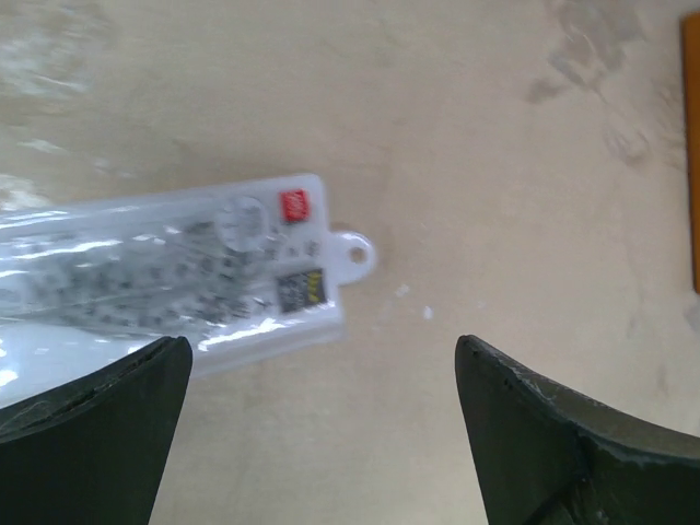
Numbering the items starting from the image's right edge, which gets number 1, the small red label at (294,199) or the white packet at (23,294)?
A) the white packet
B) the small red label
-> B
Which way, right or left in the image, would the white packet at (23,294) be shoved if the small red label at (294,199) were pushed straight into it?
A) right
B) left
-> B
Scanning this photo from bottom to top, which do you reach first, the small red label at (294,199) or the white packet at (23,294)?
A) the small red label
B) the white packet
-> B
